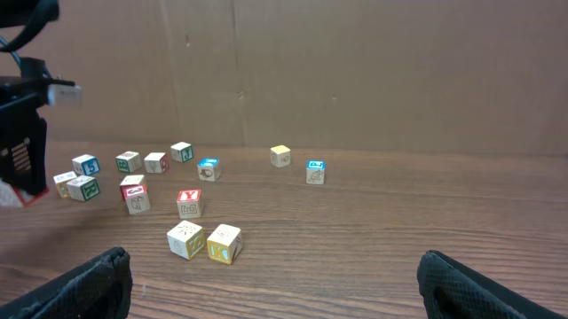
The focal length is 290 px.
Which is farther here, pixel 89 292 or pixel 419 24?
pixel 419 24

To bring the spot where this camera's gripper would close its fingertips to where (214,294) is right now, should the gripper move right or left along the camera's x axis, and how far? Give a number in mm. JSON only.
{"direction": "left", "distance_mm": 69}

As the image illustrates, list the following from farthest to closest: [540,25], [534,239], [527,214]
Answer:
[540,25]
[527,214]
[534,239]

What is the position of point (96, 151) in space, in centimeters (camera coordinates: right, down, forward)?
(-42.2, -1.6, 65.2)

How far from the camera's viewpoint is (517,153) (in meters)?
0.585

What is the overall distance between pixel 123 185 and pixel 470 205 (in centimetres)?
52.9

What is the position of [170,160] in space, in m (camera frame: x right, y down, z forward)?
(-0.227, 0.005, 0.591)

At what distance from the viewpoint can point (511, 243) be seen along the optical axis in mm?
354

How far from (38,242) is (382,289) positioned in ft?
1.417

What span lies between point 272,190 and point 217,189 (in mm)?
93

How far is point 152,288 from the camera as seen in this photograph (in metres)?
0.306

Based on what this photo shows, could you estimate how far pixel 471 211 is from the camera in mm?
414

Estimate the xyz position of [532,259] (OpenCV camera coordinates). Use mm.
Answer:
(289, 117, 329)

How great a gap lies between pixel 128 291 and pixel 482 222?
0.443m

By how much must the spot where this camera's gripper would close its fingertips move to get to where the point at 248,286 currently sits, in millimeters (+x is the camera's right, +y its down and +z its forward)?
(-35, 102, 210)

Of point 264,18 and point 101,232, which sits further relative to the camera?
point 264,18

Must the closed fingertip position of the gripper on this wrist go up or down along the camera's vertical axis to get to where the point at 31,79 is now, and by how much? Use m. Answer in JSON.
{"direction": "up", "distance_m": 0.115}

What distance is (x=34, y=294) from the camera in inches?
2.44

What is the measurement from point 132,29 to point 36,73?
13.03 inches

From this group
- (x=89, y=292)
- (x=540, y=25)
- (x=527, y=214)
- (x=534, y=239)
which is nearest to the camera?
(x=89, y=292)

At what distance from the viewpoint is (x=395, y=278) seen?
31.0cm

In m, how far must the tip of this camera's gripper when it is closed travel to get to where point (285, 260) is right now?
0.257

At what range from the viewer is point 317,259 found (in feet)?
1.109

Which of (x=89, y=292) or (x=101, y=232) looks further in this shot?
(x=101, y=232)

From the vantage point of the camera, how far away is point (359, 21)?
1.687 ft

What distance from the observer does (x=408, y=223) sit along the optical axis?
0.394 m

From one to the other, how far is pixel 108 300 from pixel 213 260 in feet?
0.889
